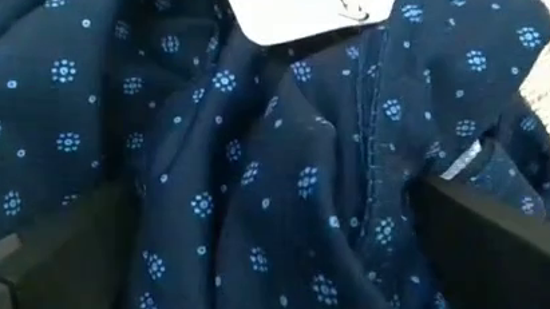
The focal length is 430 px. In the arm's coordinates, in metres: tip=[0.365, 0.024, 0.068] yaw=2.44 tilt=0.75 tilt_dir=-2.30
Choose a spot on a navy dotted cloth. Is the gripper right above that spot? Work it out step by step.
Navy dotted cloth: pixel (32, 63)
Going straight down, the gripper lands at: (280, 189)
Offset right in the image ~ -0.051 m
Offset up in the image ~ 0.016 m
Image right, in the arm's axes = (cos(yaw), sin(yaw)) = (cos(2.44), sin(2.44)) = (-0.764, 0.645)
Image up, in the arm's axes = (-sin(yaw), cos(yaw)) = (-0.645, -0.764)
Move = offset right * image right + offset up * image up = -0.051 * (-0.764, 0.645) + 0.016 * (-0.645, -0.764) = (0.029, -0.045) m
Target = tip + move = (0.365, 0.024) + (0.029, -0.045) = (0.394, -0.021) m
Distance to move = sqrt(0.029**2 + (-0.045)**2) = 0.054 m
Lined up (within 0.02 m)? 0.054 >= 0.02, so no
